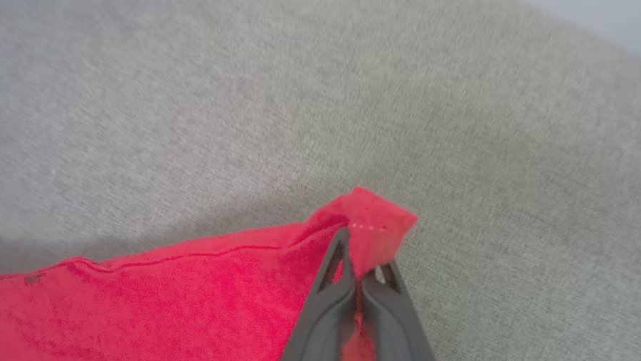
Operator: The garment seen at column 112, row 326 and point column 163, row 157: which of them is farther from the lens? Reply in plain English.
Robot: Checking the garment seen at column 112, row 326 against point column 163, row 157, the farther from the camera turns out to be point column 163, row 157.
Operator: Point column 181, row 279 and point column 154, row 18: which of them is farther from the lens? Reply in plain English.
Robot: Checking point column 181, row 279 against point column 154, row 18, the farther from the camera turns out to be point column 154, row 18.
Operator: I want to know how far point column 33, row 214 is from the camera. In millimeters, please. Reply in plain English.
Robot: Point column 33, row 214 has a depth from the camera of 207 mm.
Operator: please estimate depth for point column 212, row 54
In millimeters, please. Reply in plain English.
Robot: The estimated depth of point column 212, row 54 from the camera is 214 mm.
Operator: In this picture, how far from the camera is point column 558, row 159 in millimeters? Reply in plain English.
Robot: In camera coordinates, point column 558, row 159 has a depth of 190 mm.
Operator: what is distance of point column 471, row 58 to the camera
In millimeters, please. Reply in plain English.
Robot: Measured from the camera, point column 471, row 58 is 204 mm away.
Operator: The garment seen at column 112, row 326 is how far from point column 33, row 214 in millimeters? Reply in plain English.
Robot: The distance from point column 33, row 214 to the garment seen at column 112, row 326 is 88 mm.
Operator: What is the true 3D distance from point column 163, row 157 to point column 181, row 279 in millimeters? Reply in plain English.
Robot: The Euclidean distance from point column 163, row 157 to point column 181, row 279 measures 71 mm.
